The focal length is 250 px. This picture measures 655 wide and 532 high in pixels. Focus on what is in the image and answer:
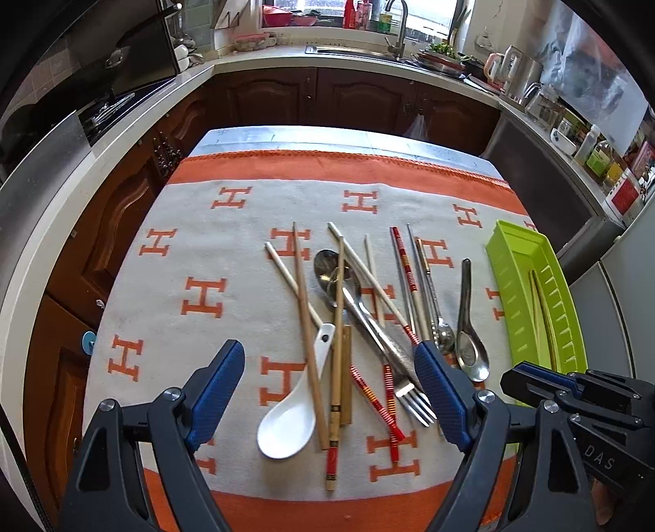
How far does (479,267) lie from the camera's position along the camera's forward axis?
0.939 feet

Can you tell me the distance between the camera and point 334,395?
0.19m

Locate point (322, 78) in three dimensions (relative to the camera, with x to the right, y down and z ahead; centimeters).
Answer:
(-1.2, -66.4, 64.5)

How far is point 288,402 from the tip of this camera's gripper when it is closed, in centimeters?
9.4

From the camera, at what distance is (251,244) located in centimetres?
27.5

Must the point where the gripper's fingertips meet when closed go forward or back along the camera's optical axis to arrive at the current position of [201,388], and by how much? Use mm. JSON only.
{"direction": "back", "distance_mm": 52}

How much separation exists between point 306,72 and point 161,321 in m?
0.83

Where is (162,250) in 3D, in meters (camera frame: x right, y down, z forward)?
(-0.200, -0.034, 0.261)

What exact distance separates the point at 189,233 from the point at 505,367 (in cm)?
40.6

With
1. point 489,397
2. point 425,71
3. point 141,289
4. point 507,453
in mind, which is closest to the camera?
point 489,397

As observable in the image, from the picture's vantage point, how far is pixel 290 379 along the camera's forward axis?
0.20 m

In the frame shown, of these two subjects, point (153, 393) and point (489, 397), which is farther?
point (153, 393)

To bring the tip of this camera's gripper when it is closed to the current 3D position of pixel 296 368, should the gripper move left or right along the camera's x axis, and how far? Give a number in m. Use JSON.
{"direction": "left", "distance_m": 0.026}

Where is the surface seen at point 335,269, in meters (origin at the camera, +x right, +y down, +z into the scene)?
(0.009, -0.008, 0.245)

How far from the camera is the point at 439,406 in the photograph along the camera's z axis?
0.08 meters

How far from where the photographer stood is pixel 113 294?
0.22m

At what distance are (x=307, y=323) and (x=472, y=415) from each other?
173 mm

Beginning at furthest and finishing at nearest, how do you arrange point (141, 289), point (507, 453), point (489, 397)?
point (141, 289) → point (507, 453) → point (489, 397)

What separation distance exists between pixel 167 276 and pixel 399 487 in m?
0.31

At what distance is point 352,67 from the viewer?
2.001ft

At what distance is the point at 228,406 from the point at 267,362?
5.4 cm

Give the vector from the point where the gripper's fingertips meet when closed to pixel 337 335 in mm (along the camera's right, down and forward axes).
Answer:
(9, 14, 82)

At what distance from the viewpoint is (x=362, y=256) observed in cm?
27.9

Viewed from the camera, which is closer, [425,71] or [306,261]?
[306,261]

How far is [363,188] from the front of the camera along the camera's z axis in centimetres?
34.2

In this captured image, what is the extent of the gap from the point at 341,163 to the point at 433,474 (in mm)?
425

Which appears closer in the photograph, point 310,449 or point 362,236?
point 310,449
